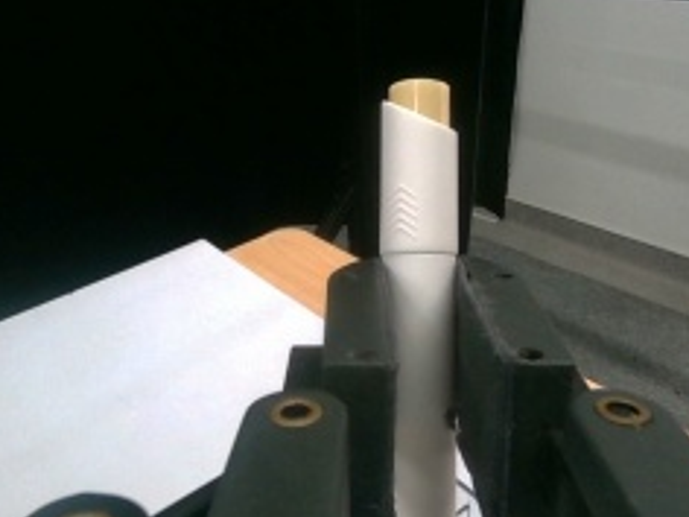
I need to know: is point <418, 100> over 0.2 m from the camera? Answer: no
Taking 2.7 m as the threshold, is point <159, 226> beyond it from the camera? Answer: no
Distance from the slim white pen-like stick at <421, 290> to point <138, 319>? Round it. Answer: I'd say 0.42 m.
